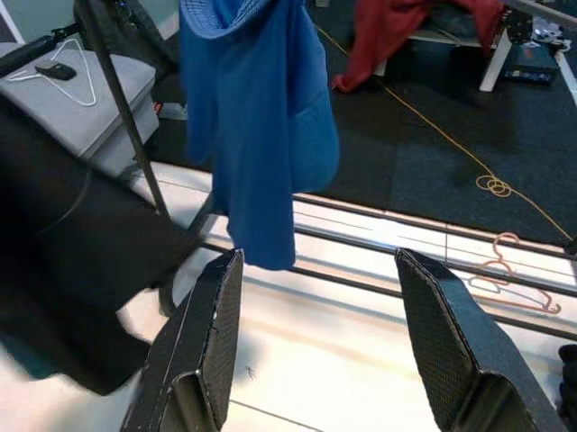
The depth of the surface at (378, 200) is 1081 mm.
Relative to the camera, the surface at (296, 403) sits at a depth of 733 mm.
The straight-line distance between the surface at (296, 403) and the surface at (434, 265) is 742 mm.
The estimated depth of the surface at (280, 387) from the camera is 753 mm.
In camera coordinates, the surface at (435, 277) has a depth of 89 mm.
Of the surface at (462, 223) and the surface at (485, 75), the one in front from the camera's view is the surface at (462, 223).
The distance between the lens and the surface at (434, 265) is 95 mm.
